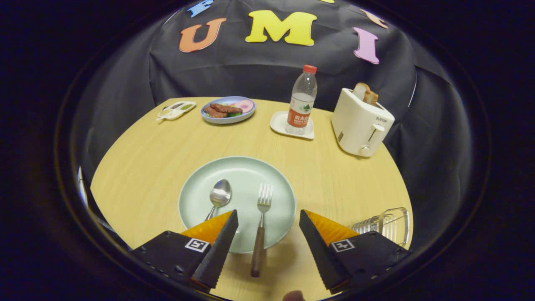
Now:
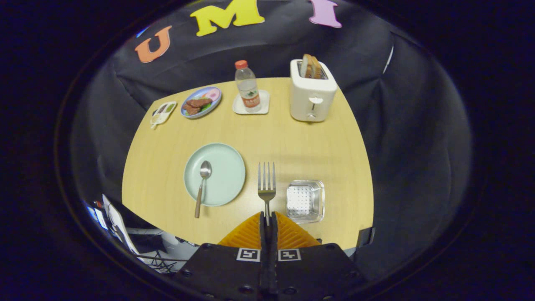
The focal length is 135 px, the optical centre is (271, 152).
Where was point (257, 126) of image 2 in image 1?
[301, 150]
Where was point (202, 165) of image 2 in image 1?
[218, 184]
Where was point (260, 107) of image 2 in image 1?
[303, 131]
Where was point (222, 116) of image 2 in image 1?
[254, 131]
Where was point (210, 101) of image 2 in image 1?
[240, 111]
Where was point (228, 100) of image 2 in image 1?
[263, 116]
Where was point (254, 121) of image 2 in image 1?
[294, 145]
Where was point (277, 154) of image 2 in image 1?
[330, 187]
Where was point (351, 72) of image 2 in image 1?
hidden
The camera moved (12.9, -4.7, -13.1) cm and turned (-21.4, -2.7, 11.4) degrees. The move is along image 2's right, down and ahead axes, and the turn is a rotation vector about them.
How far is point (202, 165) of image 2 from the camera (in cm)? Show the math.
In image 1: (218, 184)
Lens distortion: too large to triangulate
Estimated depth: about 37.7 cm
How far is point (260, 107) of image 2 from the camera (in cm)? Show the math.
In image 1: (303, 131)
Lens distortion: too large to triangulate
Estimated depth: about 46.5 cm
